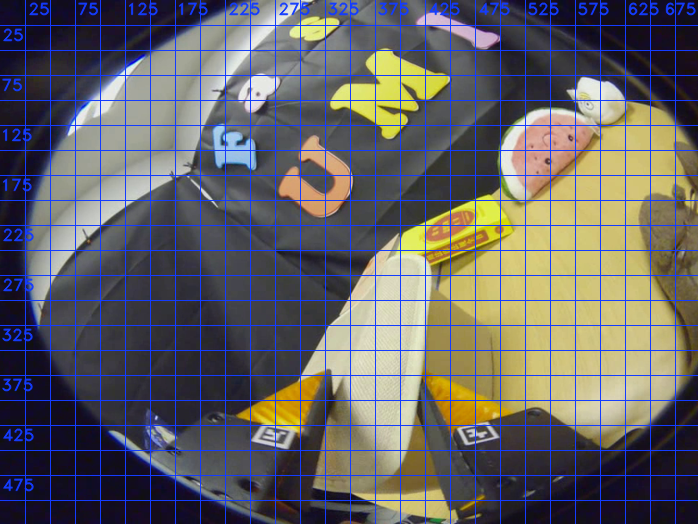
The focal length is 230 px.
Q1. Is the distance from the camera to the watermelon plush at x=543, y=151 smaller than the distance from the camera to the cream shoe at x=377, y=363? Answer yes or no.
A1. No.

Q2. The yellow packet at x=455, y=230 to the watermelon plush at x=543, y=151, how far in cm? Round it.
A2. 29 centimeters.

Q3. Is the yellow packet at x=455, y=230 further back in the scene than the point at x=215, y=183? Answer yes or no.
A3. No.

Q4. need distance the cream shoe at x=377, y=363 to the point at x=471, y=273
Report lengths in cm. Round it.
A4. 37 centimeters.

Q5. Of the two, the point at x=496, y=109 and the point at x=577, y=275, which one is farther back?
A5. The point at x=496, y=109.

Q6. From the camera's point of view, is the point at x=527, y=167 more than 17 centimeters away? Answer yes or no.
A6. Yes.

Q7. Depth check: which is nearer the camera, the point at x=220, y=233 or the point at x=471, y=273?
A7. The point at x=471, y=273.

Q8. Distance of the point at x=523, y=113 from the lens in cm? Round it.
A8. 43 centimeters.

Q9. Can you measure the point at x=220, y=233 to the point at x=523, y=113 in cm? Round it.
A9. 138 centimeters.

